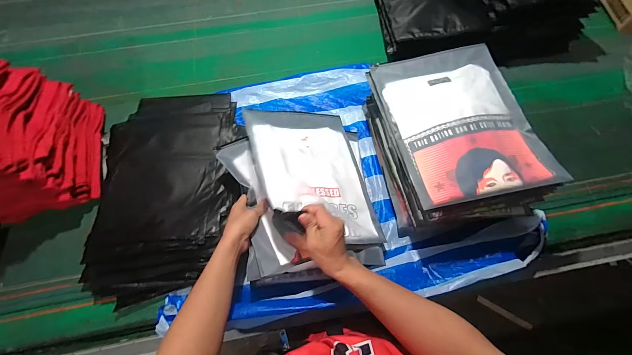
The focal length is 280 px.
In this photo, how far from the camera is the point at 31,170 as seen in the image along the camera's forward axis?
21.25 inches

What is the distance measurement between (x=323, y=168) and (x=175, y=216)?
351 mm

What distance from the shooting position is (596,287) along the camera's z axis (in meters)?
1.337

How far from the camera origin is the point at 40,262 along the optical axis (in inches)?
24.54

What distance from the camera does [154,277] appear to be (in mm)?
564

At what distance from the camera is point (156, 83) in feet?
2.751

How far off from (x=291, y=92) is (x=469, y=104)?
0.450 m

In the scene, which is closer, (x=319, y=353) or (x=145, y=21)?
(x=319, y=353)

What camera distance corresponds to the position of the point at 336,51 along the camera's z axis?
0.868 m

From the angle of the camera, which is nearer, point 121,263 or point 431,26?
point 121,263

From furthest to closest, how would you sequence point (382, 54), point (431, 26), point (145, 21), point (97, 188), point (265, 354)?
point (145, 21) > point (382, 54) > point (431, 26) > point (97, 188) > point (265, 354)

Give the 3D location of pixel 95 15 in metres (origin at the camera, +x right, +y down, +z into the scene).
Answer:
(-0.787, -0.579, 0.993)

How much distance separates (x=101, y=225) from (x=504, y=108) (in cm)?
88.2

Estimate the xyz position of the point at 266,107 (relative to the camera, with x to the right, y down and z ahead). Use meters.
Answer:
(-0.135, -0.190, 0.753)

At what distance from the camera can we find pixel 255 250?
0.551m

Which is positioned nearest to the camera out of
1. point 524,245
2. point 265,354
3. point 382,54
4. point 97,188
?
point 265,354

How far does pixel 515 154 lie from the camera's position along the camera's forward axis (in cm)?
49.7

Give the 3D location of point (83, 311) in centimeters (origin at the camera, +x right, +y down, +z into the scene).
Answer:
(-48.6, 28.1, 58.1)

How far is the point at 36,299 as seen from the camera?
596 millimetres

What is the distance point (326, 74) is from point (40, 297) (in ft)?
2.772

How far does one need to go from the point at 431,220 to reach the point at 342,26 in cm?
68.2

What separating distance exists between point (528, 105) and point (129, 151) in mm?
1101

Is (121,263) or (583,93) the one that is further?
(583,93)
